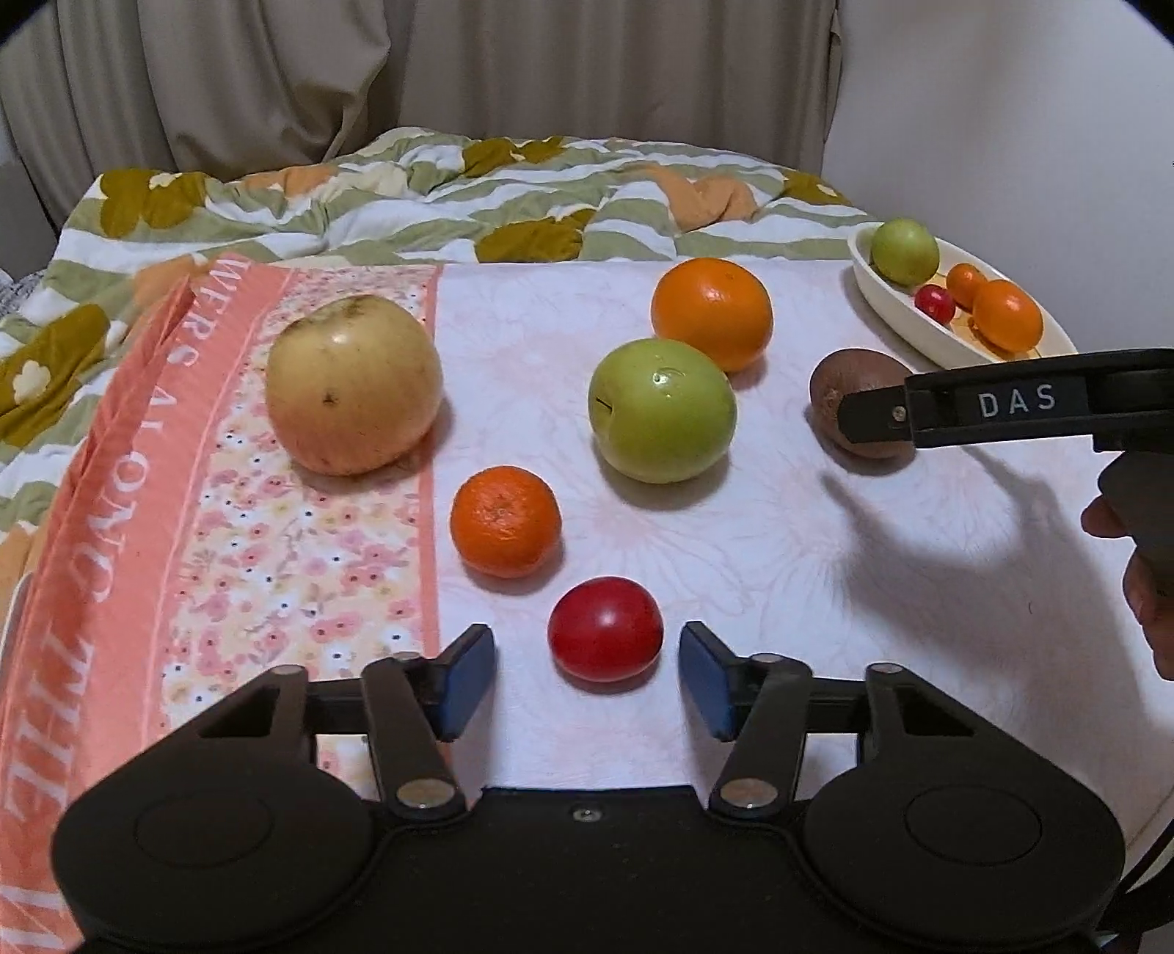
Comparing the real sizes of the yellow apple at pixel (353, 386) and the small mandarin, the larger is the yellow apple.
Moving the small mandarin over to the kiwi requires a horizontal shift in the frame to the right.
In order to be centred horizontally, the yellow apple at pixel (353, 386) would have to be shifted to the right.
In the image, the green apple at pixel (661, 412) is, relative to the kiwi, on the left.
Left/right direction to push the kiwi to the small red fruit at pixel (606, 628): left.
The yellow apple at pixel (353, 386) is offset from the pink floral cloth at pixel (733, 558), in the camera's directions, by 13 centimetres to the left, 6 centimetres up and 2 centimetres back.
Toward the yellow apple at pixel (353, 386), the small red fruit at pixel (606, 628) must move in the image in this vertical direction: up.
